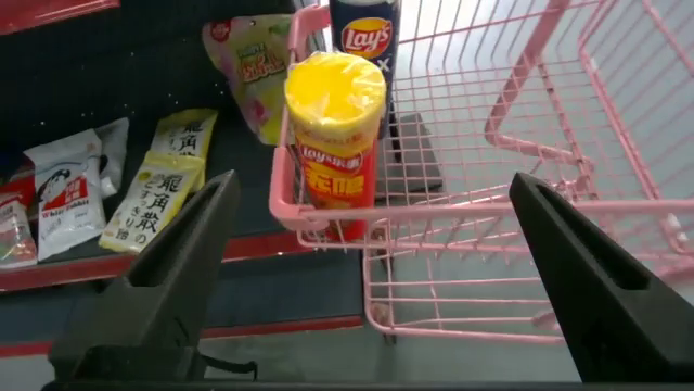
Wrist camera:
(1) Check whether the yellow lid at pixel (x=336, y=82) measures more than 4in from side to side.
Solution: no
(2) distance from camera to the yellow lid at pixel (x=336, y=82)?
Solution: ~24.0cm
